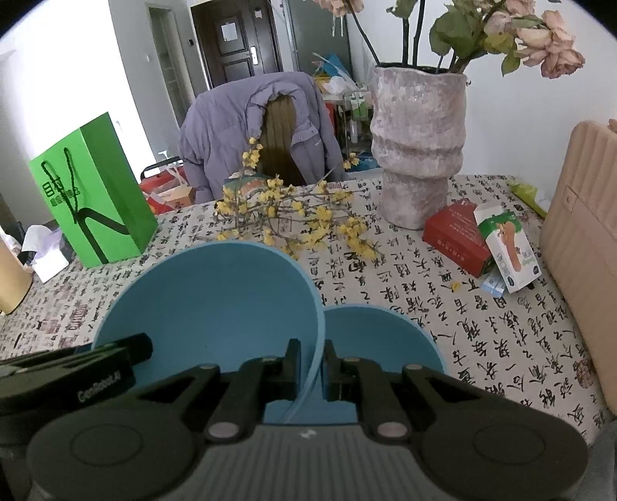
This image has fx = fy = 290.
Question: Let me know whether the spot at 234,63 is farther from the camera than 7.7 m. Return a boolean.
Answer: false

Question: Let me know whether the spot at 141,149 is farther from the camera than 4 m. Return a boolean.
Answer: false

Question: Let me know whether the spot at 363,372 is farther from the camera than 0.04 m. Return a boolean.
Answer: true

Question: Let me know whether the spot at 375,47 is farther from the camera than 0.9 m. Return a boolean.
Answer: true

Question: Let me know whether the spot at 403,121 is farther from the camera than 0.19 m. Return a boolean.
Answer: true

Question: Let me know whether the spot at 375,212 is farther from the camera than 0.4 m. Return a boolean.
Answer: true

